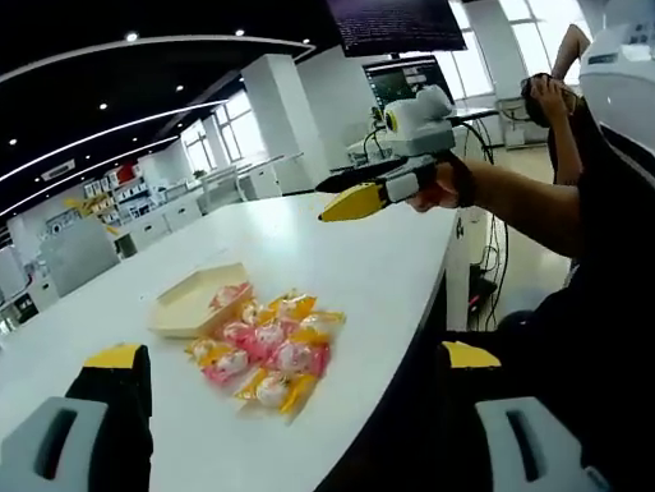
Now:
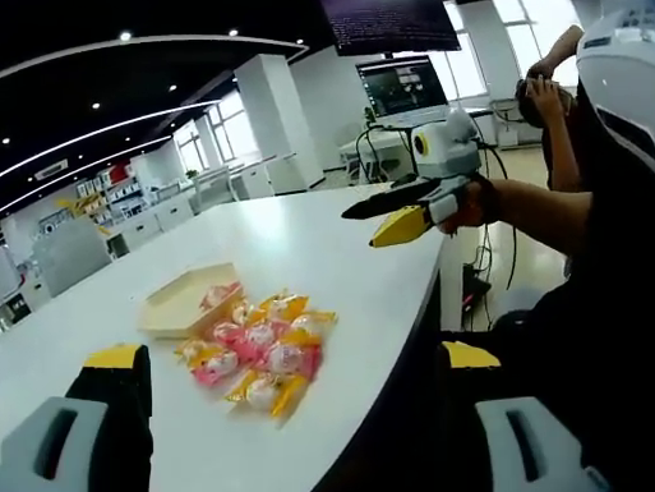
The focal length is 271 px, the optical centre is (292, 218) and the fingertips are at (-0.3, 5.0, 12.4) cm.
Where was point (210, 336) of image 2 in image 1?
[219, 336]
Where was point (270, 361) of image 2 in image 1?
[279, 359]
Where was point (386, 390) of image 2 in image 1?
[391, 388]
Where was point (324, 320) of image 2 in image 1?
[333, 319]
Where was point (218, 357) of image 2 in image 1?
[228, 356]
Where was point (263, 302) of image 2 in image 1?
[272, 301]
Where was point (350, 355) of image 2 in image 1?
[357, 354]
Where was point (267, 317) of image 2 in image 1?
[276, 317]
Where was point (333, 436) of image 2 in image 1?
[340, 432]
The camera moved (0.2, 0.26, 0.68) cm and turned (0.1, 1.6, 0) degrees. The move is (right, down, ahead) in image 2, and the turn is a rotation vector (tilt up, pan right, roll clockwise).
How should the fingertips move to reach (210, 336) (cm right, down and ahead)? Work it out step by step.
Match in image 1: (219, 336)
Lens distortion: too large to triangulate
Depth ≈ 32.6 cm
Right of the camera ≈ -11.0 cm
Down from the camera ≈ 15.9 cm
Offset = (right, down, depth) − fingertips = (-11.0, 15.9, 32.6) − (-0.3, 5.0, 12.4) = (-10.7, 10.9, 20.2) cm
Would the fingertips close on that exact spot? no
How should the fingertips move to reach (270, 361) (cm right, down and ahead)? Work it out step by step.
Match in image 1: (279, 359)
Lens distortion: too large to triangulate
Depth ≈ 24.6 cm
Right of the camera ≈ -2.2 cm
Down from the camera ≈ 14.5 cm
Offset = (right, down, depth) − fingertips = (-2.2, 14.5, 24.6) − (-0.3, 5.0, 12.4) = (-1.9, 9.5, 12.2) cm
Would the fingertips close on that exact spot? no
